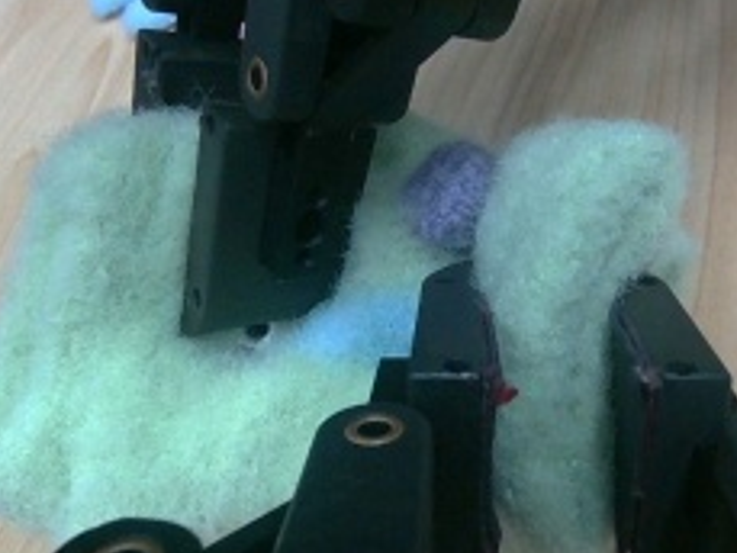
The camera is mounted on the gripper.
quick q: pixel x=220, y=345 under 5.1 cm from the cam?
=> No
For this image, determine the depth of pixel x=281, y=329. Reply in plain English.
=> Around 10.5 cm.
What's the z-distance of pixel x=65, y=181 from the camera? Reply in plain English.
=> Its depth is about 10.3 cm.
